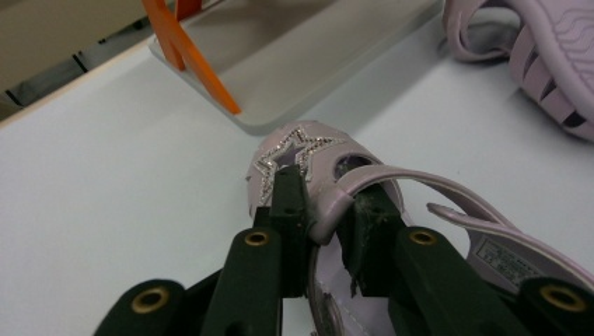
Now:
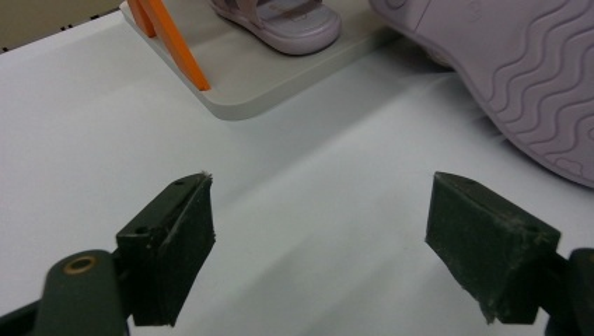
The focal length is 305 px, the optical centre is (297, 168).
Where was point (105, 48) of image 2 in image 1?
[142, 83]
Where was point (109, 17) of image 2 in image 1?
[137, 53]
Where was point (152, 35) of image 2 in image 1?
[182, 69]
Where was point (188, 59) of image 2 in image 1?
[222, 90]
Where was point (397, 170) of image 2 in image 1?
[400, 162]
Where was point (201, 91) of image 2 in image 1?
[233, 115]
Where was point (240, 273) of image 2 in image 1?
hidden
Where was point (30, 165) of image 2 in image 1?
[109, 190]
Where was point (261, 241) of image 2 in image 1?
hidden
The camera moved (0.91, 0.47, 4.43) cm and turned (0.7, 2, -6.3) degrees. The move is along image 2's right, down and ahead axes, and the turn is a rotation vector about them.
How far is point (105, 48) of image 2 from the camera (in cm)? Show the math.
In image 1: (142, 83)
Lens distortion: small
Corrected for the turn = (142, 83) rotated by (-0.7, -2, 6.3) degrees = (139, 68)
Disparity in x = 139 − 105 = 34 px
Pixels from centre = 139 − 297 = -158 px
Depth = (focal length × move right − pixels from centre × move ahead) ÷ disparity = (305 × 0.91 − (-158) × 4.43) ÷ 34 = (277.55 − (-699.94)) ÷ 34 = 977.49 ÷ 34 = 28.7 cm
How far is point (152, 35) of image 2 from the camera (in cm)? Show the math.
In image 1: (182, 69)
Lens distortion: small
Corrected for the turn = (182, 69) rotated by (-0.7, -2, 6.3) degrees = (182, 59)
Disparity in x = 182 − 152 = 30 px
Pixels from centre = 182 − 297 = -115 px
Depth = (focal length × move right − pixels from centre × move ahead) ÷ disparity = (305 × 0.91 − (-115) × 4.43) ÷ 30 = (277.55 − (-509.45)) ÷ 30 = 787 ÷ 30 = 26.2 cm
